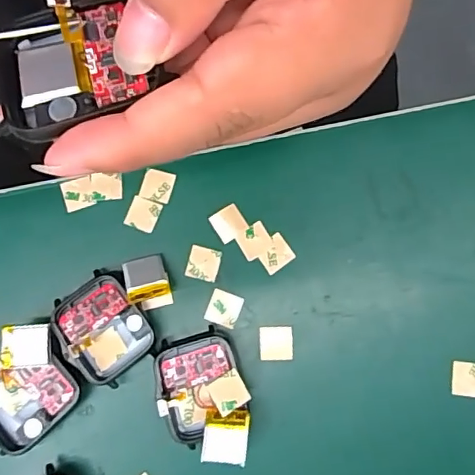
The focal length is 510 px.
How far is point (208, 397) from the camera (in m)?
0.22
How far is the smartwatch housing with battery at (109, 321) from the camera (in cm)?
24.1
